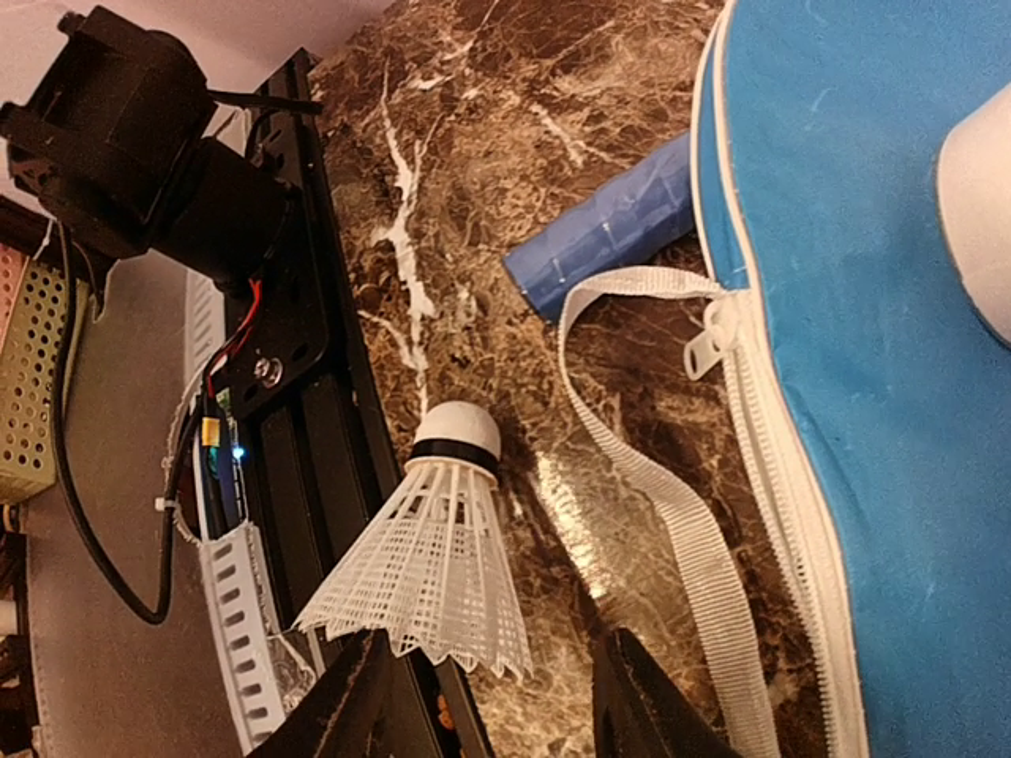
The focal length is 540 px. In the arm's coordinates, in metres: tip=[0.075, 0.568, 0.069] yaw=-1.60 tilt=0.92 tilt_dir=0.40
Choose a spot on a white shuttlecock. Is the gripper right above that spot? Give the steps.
White shuttlecock: pixel (427, 577)
Where the gripper would land: (589, 628)
Offset right in the picture ≈ -0.029 m
Offset up in the picture ≈ 0.015 m
Picture right, in the arm's axes = (cos(yaw), sin(yaw)) = (cos(-1.60), sin(-1.60)) = (-0.029, -1.000)
Picture up, in the arm's axes = (-sin(yaw), cos(yaw)) = (1.000, -0.029)
Move = offset right × picture right + offset up × picture up = -0.029 × (-0.029, -1.000) + 0.015 × (1.000, -0.029) = (0.016, 0.029) m
New position = tip + move = (0.075, 0.568) + (0.016, 0.029) = (0.091, 0.597) m
Length of the move = √(0.016² + 0.029²) = 0.033 m
Lined up (within 0.02 m)? 0.033 ≥ 0.02, so no
